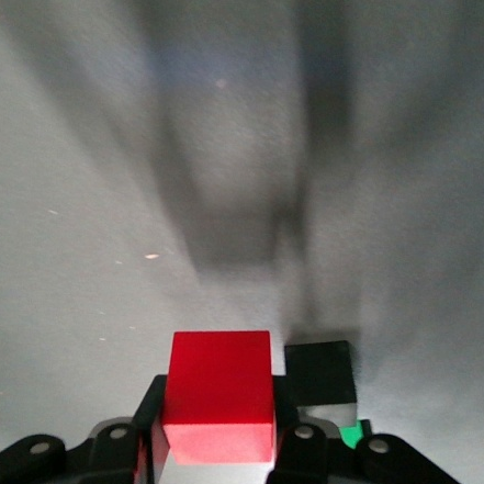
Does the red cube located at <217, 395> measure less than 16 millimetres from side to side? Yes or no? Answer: No
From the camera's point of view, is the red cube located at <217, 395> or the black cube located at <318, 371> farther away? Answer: The black cube
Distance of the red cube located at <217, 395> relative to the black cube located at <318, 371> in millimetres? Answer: 96 millimetres
